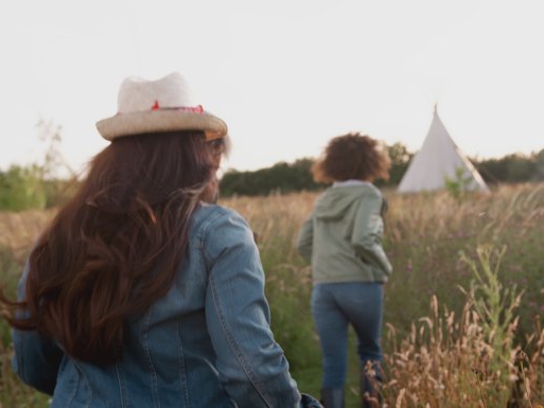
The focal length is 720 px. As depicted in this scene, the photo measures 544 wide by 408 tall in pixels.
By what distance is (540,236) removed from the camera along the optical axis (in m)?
5.70

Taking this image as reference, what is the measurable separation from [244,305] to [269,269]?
180 inches

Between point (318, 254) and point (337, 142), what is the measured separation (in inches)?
25.0

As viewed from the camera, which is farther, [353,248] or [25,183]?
[25,183]

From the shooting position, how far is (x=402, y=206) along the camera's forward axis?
10.4 meters

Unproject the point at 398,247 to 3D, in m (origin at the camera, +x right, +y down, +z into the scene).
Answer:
(1.20, 0.41, 6.85)

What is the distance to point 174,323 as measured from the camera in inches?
57.7

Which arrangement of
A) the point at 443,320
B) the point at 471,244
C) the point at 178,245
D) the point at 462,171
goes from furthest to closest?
the point at 462,171 > the point at 471,244 > the point at 443,320 > the point at 178,245

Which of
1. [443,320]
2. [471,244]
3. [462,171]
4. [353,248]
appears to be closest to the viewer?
[353,248]

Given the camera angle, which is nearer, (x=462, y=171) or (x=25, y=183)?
(x=462, y=171)

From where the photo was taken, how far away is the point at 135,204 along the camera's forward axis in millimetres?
1481

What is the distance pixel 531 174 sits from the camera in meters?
27.9

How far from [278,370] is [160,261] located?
0.32 metres

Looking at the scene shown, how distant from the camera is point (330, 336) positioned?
382 centimetres

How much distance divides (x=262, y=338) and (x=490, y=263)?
13.2 ft

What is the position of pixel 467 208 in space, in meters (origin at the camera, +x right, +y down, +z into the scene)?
(2.30, 0.05, 8.48)

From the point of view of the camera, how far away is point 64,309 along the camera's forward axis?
150cm

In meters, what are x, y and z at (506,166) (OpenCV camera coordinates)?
(9.66, -1.53, 29.61)

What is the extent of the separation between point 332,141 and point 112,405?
2.73m

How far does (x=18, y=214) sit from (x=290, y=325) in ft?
25.5

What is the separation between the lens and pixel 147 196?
1496 millimetres

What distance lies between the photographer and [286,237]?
789 cm

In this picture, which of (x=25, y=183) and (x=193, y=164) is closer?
(x=193, y=164)
